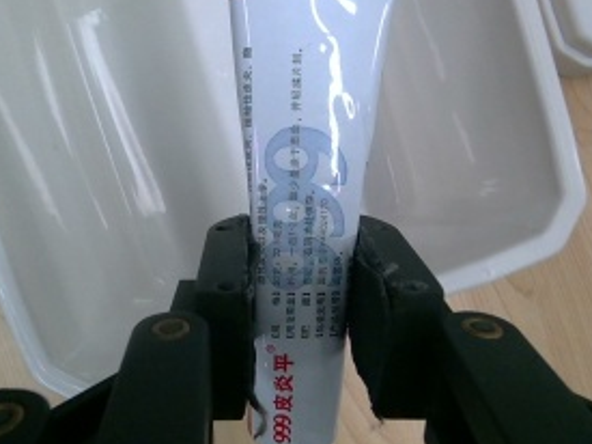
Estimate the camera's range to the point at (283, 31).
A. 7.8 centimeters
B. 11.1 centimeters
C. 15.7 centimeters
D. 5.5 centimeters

A. 7.8 centimeters

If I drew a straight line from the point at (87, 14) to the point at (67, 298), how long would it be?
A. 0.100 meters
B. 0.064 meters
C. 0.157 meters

C. 0.157 meters

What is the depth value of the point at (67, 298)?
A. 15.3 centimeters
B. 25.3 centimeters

B. 25.3 centimeters

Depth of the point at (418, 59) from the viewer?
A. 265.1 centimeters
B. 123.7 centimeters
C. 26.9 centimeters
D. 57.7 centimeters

C. 26.9 centimeters

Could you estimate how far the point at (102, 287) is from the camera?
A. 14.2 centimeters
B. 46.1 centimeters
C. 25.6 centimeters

C. 25.6 centimeters

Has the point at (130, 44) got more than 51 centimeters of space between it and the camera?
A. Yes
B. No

B. No

